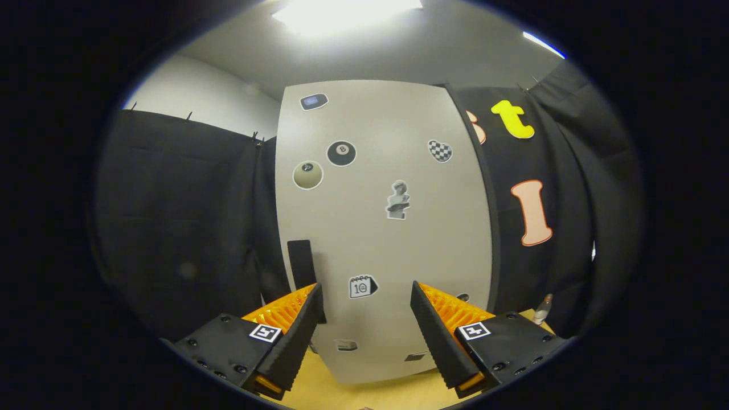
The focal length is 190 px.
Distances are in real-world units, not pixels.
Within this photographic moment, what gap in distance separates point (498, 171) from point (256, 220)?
1.177 meters

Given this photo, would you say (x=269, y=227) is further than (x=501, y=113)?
Yes

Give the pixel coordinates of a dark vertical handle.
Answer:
[300, 263]

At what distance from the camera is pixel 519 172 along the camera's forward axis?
55.1 cm

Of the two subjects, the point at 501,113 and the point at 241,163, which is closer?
the point at 501,113

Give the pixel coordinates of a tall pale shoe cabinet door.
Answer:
(381, 228)

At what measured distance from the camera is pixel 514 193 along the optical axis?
1.871 ft

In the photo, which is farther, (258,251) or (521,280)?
(258,251)

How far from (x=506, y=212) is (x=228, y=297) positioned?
1282 mm

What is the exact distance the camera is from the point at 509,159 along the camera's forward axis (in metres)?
0.575

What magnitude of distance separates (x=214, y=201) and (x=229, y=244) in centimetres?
25.0

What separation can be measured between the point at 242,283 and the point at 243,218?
1.274 ft

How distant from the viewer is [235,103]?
91.1 cm

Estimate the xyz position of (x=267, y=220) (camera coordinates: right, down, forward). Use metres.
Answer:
(-0.518, 0.044, 0.852)

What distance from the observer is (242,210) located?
822 millimetres

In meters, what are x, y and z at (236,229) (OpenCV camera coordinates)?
(-0.677, 0.101, 0.772)

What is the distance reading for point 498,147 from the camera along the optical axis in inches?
23.55

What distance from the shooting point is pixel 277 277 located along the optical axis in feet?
2.605

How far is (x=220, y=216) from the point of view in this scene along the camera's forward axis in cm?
70.4
